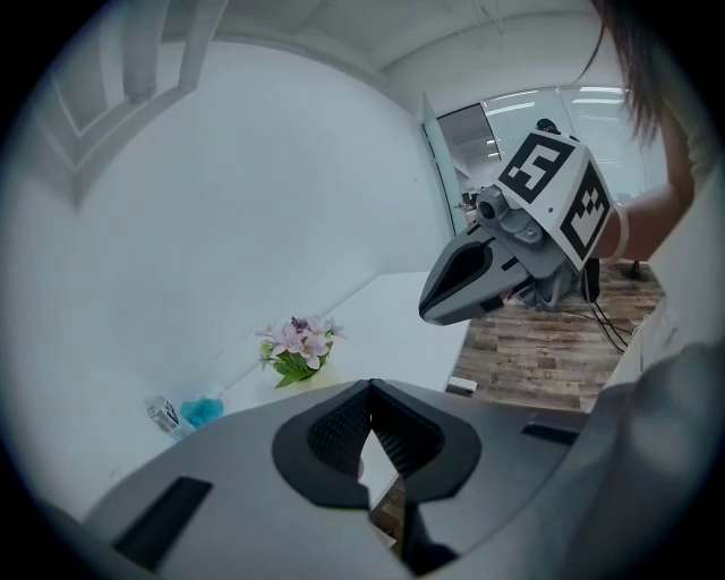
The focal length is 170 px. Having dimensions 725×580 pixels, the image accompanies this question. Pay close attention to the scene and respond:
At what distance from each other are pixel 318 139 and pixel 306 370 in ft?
3.42

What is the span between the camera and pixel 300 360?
1.023ft

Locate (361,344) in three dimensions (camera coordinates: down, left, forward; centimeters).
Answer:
(16.1, 0.6, 49.1)

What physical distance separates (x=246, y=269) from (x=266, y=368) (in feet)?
1.17

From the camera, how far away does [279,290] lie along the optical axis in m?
0.62

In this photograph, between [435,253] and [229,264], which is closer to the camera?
[229,264]

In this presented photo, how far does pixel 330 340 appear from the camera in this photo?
1.130 ft

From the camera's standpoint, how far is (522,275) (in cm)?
9.3

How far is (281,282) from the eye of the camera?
2.064 feet

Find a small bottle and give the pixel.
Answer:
(164, 416)

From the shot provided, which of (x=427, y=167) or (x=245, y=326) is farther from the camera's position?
(x=427, y=167)

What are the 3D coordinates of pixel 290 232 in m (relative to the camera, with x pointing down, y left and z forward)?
(-0.238, 0.301, 0.651)

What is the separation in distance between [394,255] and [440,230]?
3.461ft

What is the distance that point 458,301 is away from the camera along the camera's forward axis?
125 mm

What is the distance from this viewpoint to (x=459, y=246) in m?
0.16

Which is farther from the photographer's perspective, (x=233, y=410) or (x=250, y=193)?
(x=250, y=193)

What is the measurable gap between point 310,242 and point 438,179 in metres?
2.18

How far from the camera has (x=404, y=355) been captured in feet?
1.31
